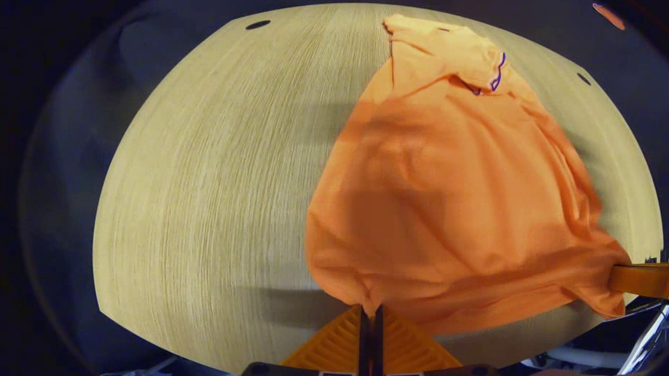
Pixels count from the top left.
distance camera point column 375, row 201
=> The depth is 18.3 centimeters.
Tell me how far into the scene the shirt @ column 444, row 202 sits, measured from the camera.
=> It's about 17.5 centimeters away.
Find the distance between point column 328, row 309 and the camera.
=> Somewhere near 15.6 centimeters.
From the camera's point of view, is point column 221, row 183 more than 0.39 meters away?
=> No.
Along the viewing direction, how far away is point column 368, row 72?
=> Close to 26.0 centimeters.
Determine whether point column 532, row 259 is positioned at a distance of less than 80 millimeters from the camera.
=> No.
